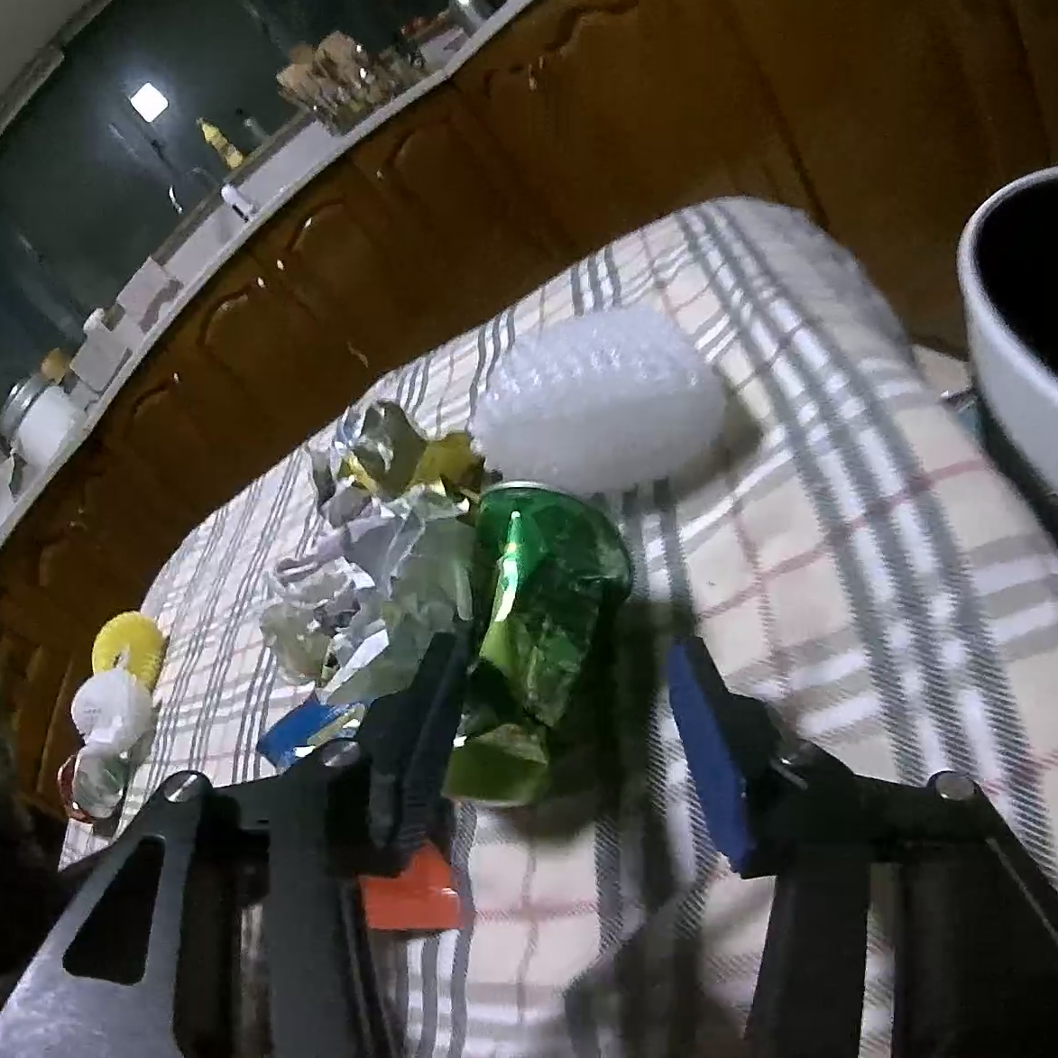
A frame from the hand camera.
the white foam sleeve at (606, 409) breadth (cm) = 9
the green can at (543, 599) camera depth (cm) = 13
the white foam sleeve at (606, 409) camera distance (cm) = 17
